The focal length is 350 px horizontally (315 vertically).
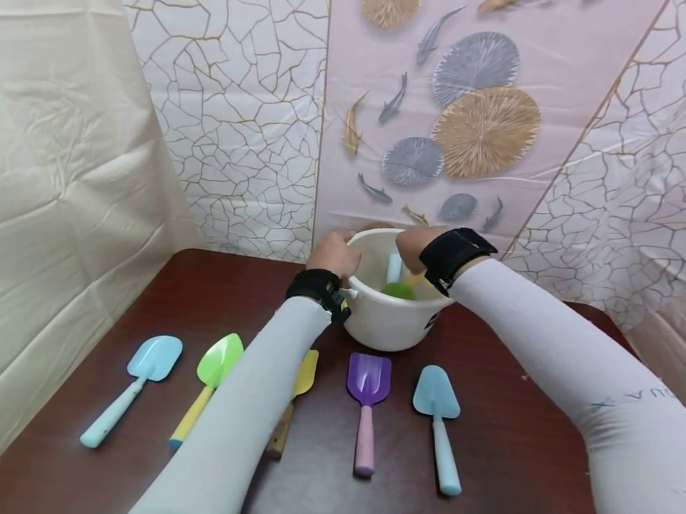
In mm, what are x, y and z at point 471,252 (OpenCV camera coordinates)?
(148, -5, 410)

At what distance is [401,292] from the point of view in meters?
0.618

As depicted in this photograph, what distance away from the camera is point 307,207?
2.325ft

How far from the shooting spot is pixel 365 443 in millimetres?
477

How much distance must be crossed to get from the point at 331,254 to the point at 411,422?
1.027 feet

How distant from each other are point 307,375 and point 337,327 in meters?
0.110

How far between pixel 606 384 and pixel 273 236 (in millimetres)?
626

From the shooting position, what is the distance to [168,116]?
1.764 feet

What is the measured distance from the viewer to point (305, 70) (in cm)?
51.7

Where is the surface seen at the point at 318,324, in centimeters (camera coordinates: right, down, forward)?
(-3.3, 10.0, 45.8)

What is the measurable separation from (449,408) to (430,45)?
58.4 cm

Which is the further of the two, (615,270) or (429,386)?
(615,270)

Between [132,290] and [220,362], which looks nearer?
[220,362]

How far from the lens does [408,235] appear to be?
19.77 inches

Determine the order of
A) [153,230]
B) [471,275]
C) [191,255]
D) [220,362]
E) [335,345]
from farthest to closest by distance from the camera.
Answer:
[191,255]
[153,230]
[335,345]
[220,362]
[471,275]

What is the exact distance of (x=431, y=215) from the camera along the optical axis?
2.167 feet

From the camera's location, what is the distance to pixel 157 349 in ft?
1.830

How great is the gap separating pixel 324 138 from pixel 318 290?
0.300 meters

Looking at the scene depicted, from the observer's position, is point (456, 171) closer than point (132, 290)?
Yes

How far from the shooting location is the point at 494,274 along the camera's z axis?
0.375 m

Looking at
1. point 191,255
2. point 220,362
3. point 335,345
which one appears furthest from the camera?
point 191,255

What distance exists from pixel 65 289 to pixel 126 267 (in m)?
0.143

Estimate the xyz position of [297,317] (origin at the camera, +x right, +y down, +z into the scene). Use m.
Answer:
(-0.058, 0.084, 0.431)
